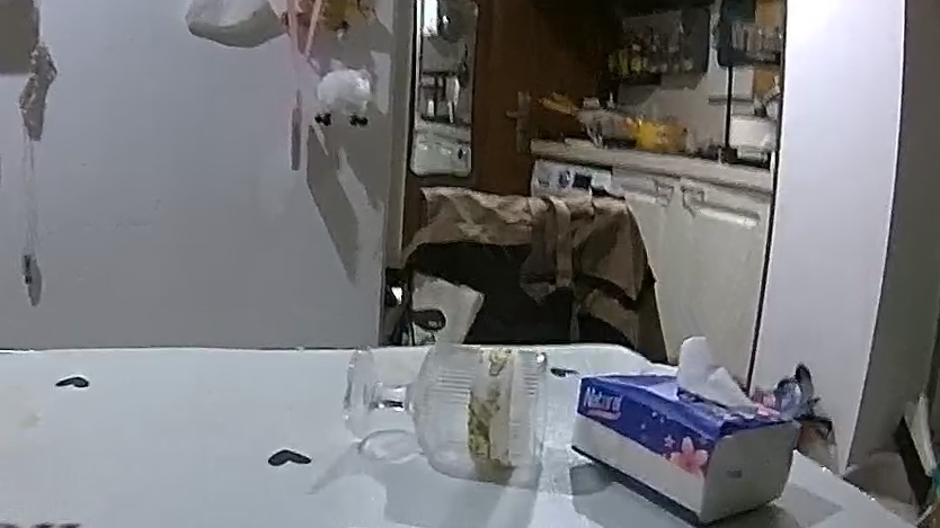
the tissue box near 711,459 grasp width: 60 mm
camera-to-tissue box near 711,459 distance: 437 mm
